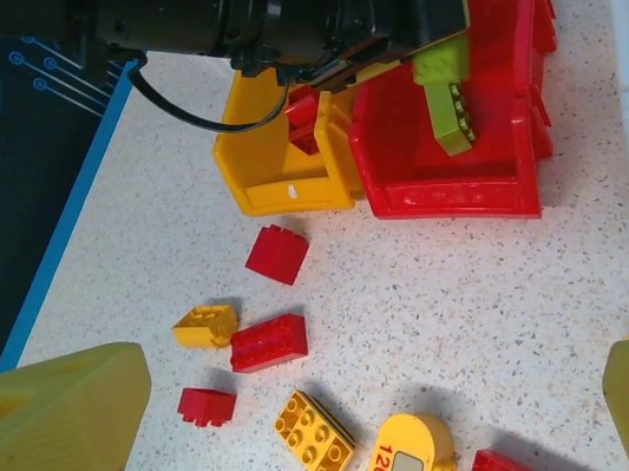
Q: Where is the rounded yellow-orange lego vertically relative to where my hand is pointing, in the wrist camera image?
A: down 181 mm
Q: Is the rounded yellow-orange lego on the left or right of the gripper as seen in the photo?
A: right
